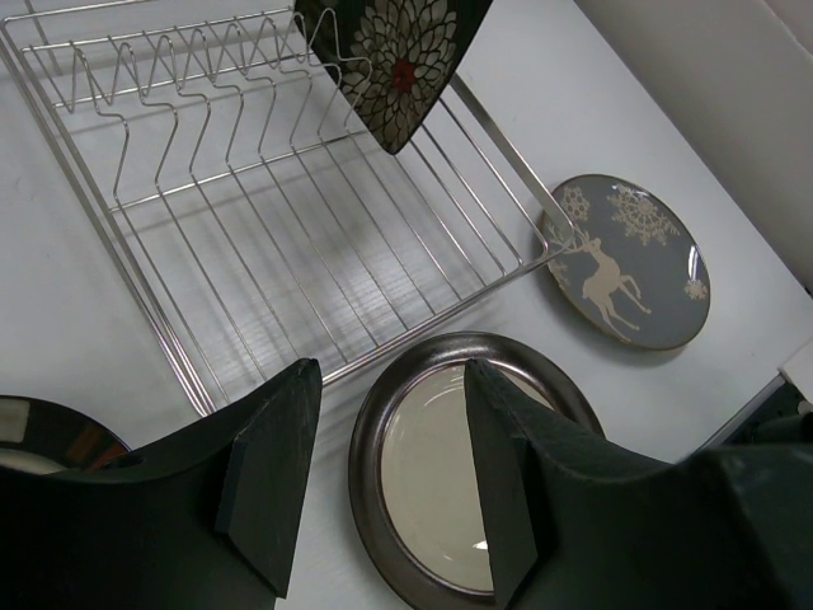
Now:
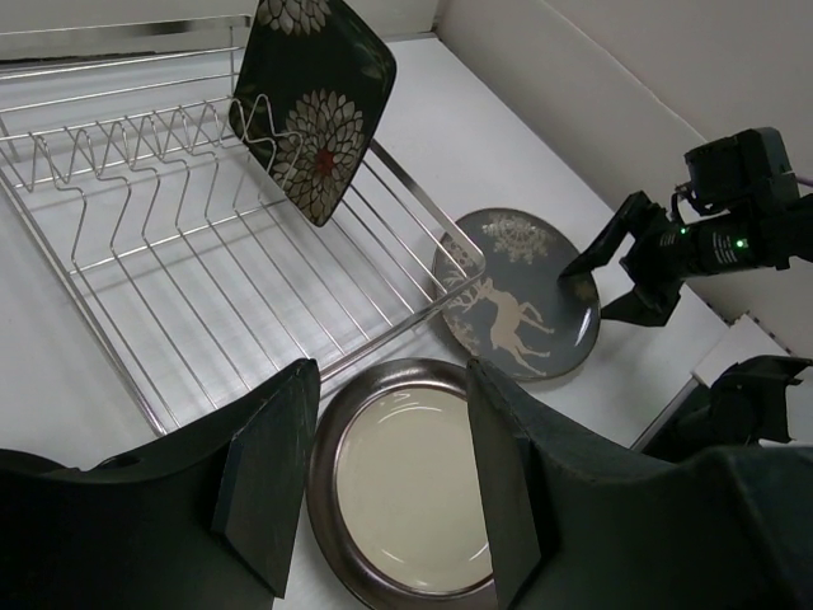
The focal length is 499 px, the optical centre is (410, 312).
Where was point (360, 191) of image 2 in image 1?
[432, 132]
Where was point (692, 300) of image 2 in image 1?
[794, 283]
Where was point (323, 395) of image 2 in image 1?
[373, 365]
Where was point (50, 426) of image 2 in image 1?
[88, 376]
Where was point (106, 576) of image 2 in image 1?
on the gripper
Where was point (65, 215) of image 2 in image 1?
[108, 141]
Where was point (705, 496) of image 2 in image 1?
on the gripper
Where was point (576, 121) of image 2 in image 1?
[685, 58]
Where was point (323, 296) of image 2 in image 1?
[381, 251]
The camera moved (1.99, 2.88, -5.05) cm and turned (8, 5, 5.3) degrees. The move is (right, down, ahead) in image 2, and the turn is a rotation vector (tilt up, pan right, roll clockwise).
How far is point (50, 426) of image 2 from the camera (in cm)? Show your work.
Match in image 1: (88, 376)
Lens distortion: small
Without the rotation = (88, 376) rotated by (-8, -5, -5.3) degrees = (21, 490)
Disparity in y = 490 - 426 = 64 px
Pixels from centre = 490 - 312 = 178 px
Depth = (focal length * move down - pixels from centre * move ahead) / disparity = (499 * 2.88 - 178 * (-5.05)) / 64 = (1437.12 - (-898.9)) / 64 = 2336.02 / 64 = 36.5 cm
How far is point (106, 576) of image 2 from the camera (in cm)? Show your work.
Match in image 1: it moves with the camera, so can't triangulate
Depth: about 5.3 cm
